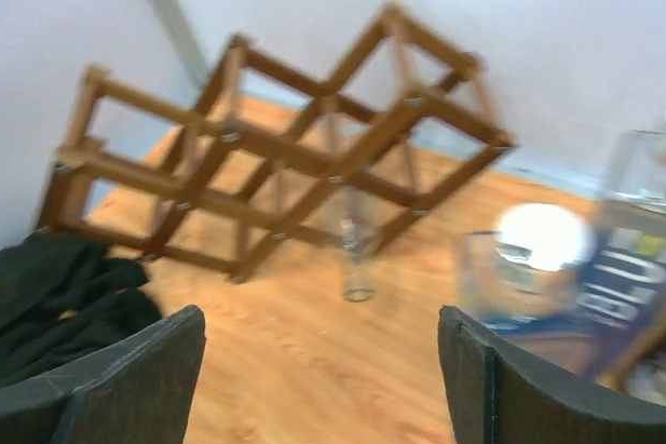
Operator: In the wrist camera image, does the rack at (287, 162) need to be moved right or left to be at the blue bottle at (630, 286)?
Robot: right
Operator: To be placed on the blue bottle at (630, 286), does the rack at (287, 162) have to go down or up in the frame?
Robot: down
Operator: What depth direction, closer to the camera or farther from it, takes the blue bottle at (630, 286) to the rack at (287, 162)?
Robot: farther
